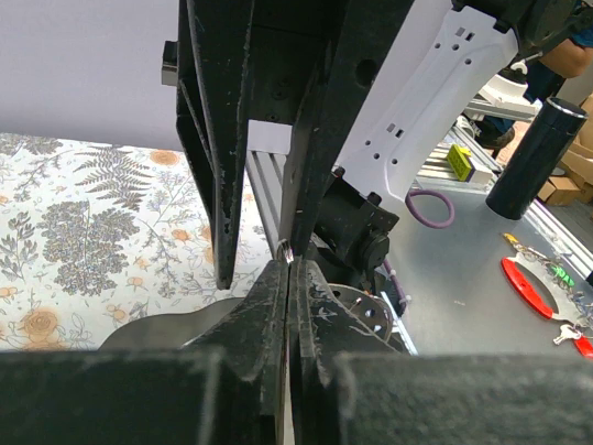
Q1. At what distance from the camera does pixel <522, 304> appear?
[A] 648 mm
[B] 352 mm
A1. A

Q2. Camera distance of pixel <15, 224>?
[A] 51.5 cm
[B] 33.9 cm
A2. A

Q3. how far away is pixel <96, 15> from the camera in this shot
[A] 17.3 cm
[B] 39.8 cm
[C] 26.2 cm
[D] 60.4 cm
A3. D

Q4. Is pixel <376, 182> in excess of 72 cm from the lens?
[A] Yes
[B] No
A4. B

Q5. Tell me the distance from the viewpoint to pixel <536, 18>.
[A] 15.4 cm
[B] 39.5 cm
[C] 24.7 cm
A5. B

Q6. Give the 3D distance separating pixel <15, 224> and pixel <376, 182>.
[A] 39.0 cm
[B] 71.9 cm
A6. A

